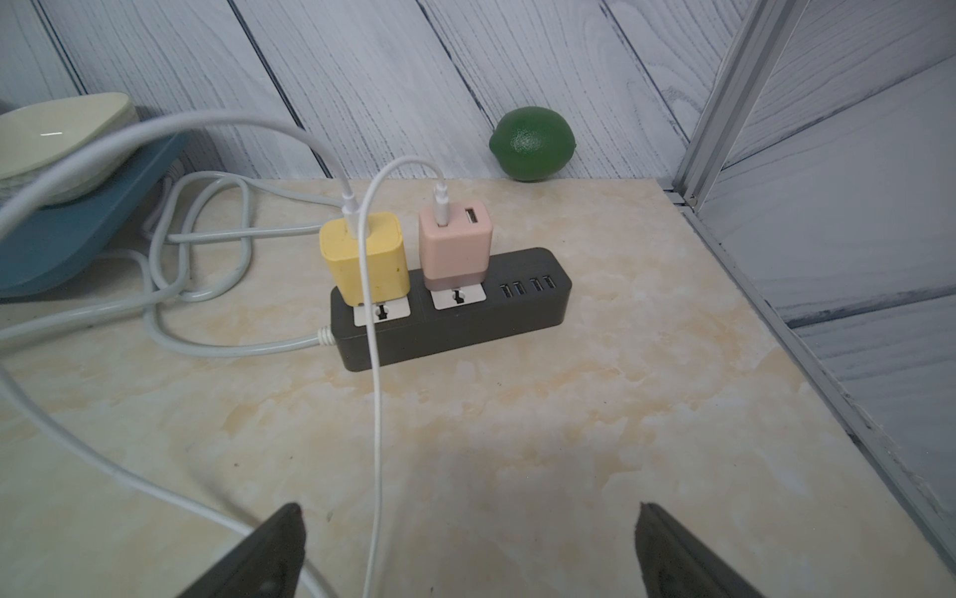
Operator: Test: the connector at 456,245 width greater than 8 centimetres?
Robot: no
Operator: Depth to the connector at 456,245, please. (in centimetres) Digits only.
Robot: 17.1
